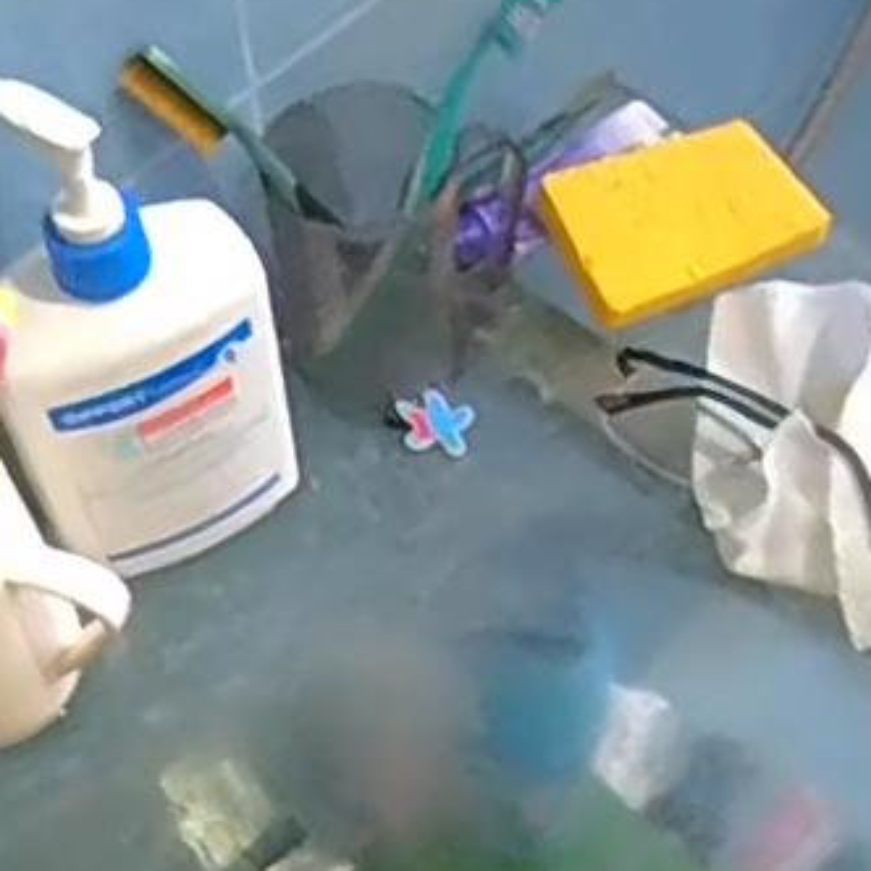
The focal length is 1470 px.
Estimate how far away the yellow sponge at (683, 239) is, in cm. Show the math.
Edges: (561, 257), (797, 173)
True span ≈ 10.4 cm
Span in the image = √((797 − 561)² + (257 − 173)²) = 251 px
Depth = focal length × true span / span in the image = 1470 × 10.4 / 251 = 60.9 cm
